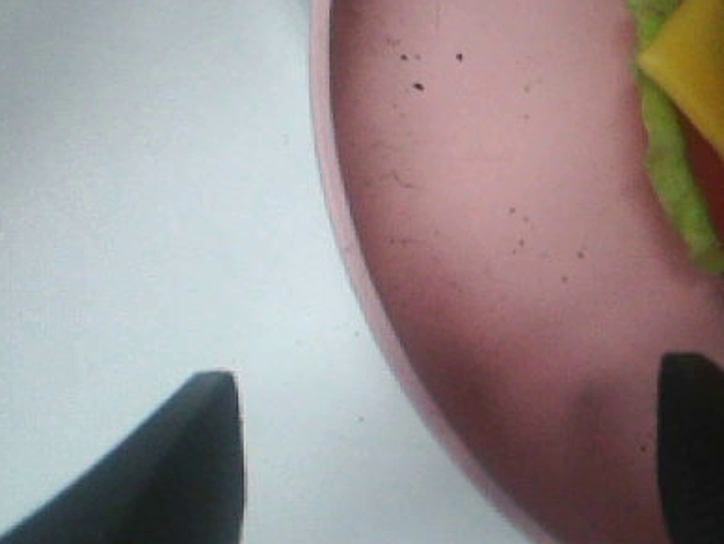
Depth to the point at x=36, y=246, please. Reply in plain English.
The range from the camera to the point at x=36, y=246 is 21.7 cm.
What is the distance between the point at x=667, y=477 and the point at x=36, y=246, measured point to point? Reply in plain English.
The distance separating the point at x=667, y=477 and the point at x=36, y=246 is roughly 15.2 cm.
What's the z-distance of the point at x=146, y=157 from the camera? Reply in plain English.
The photo places the point at x=146, y=157 at a depth of 22.1 cm.
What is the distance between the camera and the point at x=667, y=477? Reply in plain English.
The camera sees the point at x=667, y=477 at a depth of 11.8 cm.
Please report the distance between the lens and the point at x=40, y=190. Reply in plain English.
From the viewpoint of this photo, the point at x=40, y=190 is 21.7 cm away.
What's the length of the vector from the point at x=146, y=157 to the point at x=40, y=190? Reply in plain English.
The segment joining the point at x=146, y=157 and the point at x=40, y=190 has a length of 2.4 cm.
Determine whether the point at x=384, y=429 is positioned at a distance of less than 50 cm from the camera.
Yes
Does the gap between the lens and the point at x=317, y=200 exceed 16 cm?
Yes
